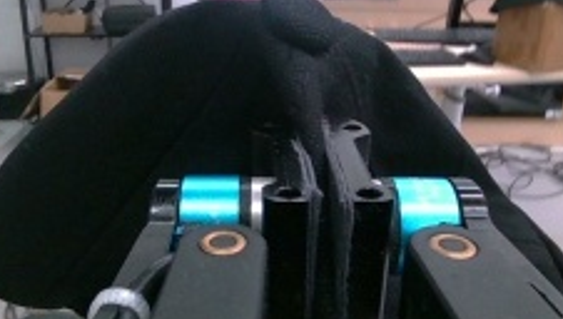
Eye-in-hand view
Prompt: i need the depth for pixel (454, 295)
Roughly is fine. Tell me briefly.
Response: The distance from the camera to pixel (454, 295) is 64mm.

Prompt: Could you estimate how far pixel (526, 23) is from the camera? Roughly is fine. Tell me briefly.
Response: From the viewpoint of this photo, pixel (526, 23) is 1451mm away.

Prompt: Give the 3D distance separating pixel (434, 148) and pixel (474, 23). Roughly is fine. Use a full sentence.
Response: A straight line from pixel (434, 148) to pixel (474, 23) would be 1992mm long.

Prompt: Need depth of pixel (250, 108) from the camera. Roughly is fine. Tell me briefly.
Response: The scene depth at pixel (250, 108) is 113mm.

Prompt: Next: pixel (220, 95) or pixel (429, 6), which is closer to the camera? Use a full sentence.
Response: Between pixel (220, 95) and pixel (429, 6), the one that comes first in depth is pixel (220, 95).

